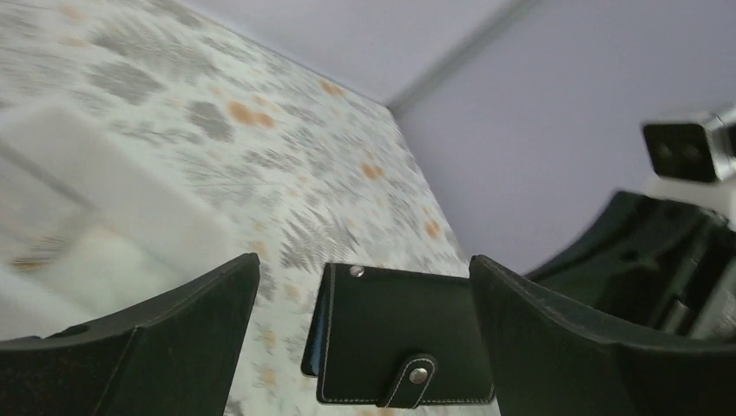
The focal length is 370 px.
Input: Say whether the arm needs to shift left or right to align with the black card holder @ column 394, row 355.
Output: The answer is right.
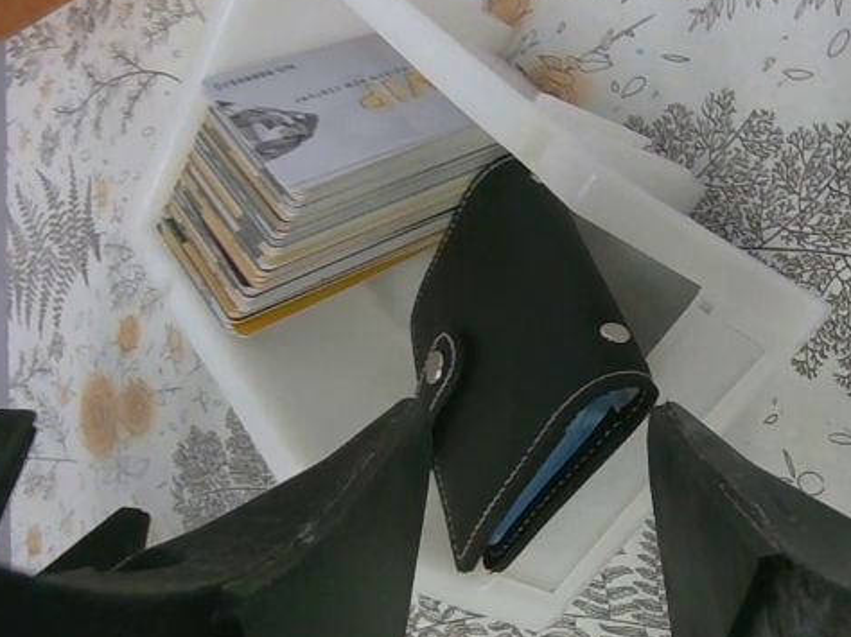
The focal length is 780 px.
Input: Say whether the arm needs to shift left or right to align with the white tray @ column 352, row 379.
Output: The answer is left.
